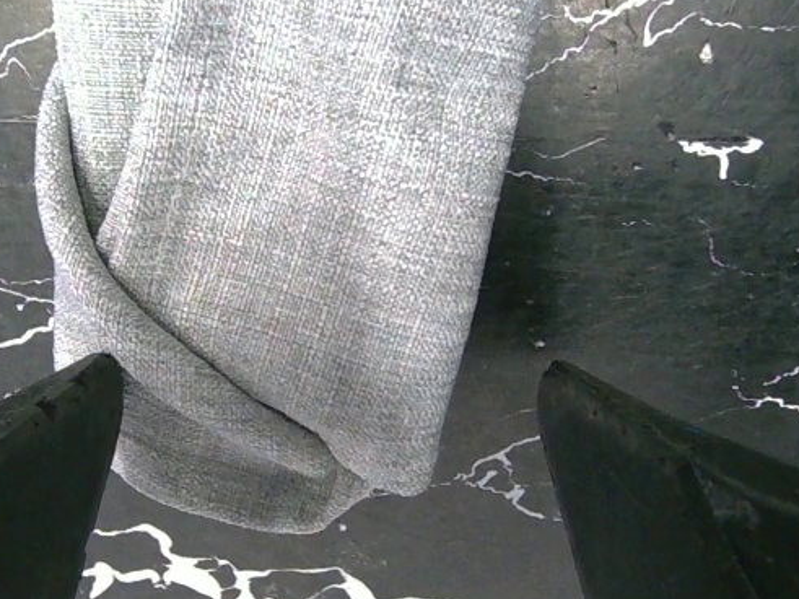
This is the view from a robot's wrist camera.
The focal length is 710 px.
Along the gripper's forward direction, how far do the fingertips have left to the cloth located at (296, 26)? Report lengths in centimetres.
2.6 centimetres more.

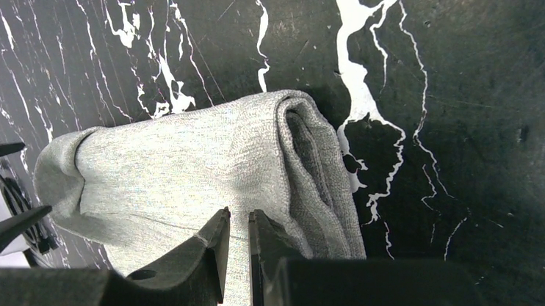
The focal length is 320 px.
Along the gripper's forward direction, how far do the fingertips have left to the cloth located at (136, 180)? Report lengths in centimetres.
4.5 centimetres more.

